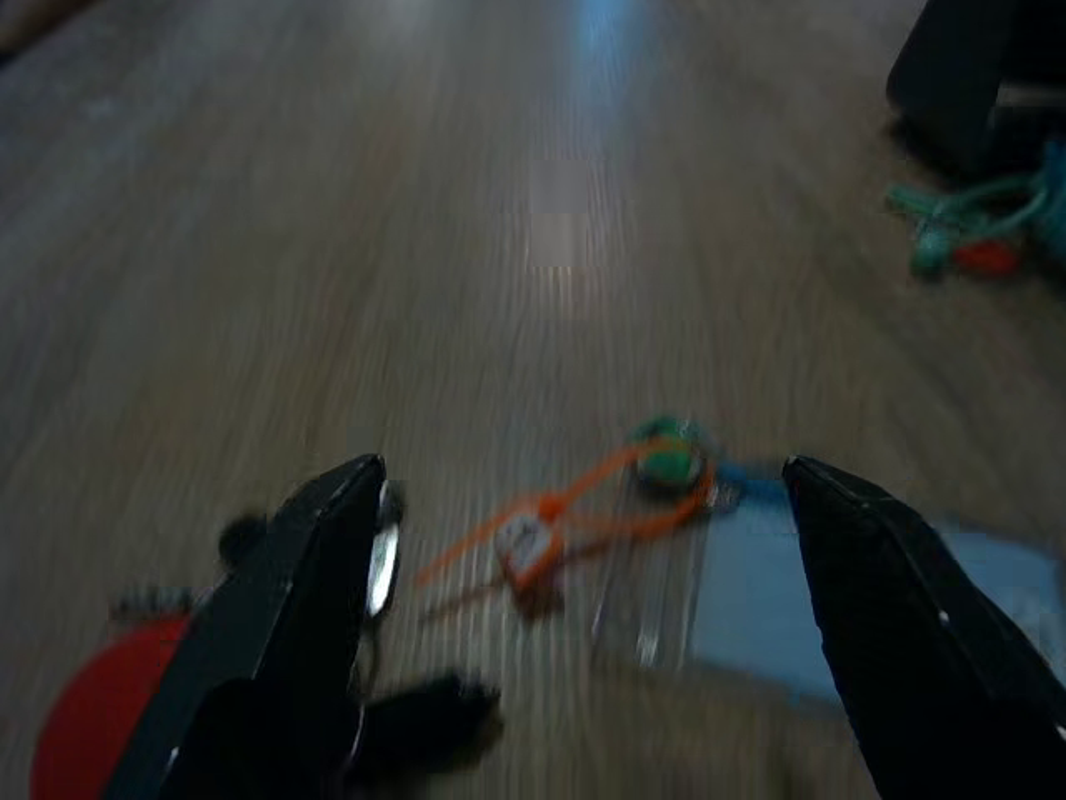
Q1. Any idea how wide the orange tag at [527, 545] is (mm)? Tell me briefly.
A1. Approximately 16 mm.

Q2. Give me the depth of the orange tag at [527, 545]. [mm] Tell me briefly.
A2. 171 mm from the camera.

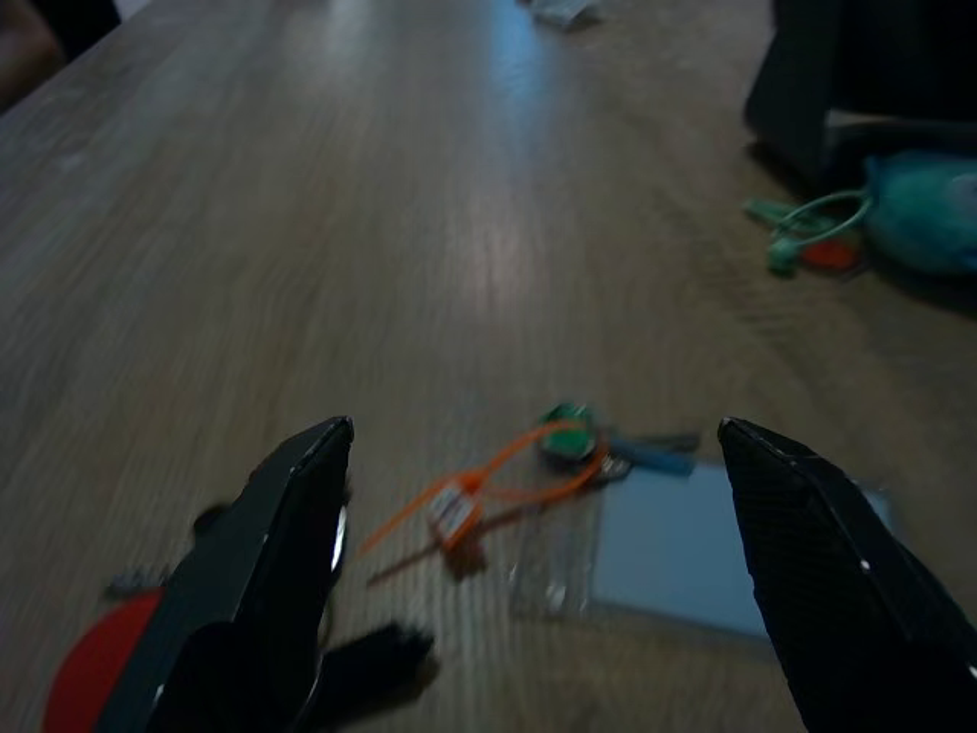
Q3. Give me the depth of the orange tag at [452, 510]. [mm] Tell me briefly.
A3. 189 mm from the camera.

